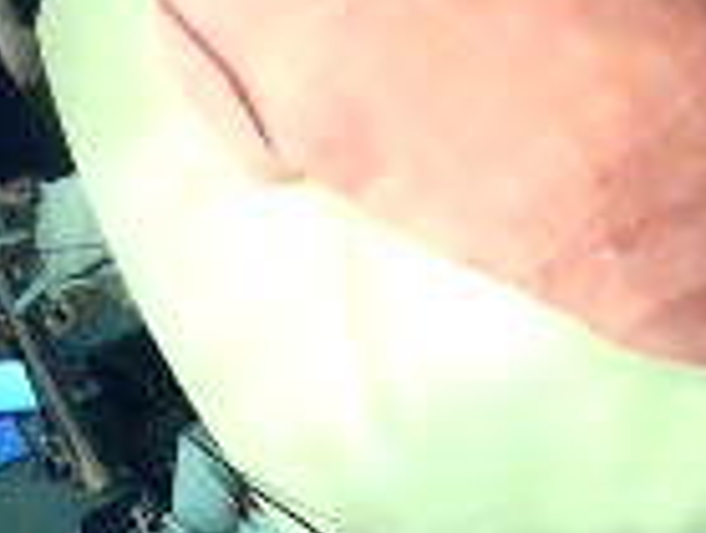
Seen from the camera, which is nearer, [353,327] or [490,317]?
[490,317]

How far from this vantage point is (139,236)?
0.33 meters

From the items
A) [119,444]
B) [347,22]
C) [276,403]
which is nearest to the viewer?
[347,22]

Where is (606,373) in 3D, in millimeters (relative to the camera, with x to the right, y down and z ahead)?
(113, 47, 145)

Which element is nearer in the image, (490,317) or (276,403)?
(490,317)

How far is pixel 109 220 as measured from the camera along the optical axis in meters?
0.36

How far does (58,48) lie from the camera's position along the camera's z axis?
1.131ft

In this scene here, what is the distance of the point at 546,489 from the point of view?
6.95 inches

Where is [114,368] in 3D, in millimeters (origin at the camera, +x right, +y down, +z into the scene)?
(-1321, 550, 1847)

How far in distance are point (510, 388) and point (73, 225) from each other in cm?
315.5

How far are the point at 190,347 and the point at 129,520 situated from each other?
151.3cm

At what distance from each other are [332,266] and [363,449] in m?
0.13

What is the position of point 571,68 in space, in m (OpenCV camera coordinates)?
(0.079, -0.074, 0.118)

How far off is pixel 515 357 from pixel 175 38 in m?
0.27

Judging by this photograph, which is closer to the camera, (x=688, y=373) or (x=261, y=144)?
(x=688, y=373)

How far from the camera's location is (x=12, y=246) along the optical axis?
9.819 feet

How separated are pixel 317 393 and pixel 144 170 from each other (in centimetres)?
23.0

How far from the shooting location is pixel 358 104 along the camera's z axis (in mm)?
169

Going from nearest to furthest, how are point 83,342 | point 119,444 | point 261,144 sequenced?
point 261,144 → point 83,342 → point 119,444

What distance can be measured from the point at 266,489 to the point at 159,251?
261 millimetres

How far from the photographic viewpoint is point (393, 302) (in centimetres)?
19.7

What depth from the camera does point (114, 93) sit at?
0.29m

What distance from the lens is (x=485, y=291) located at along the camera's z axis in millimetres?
167
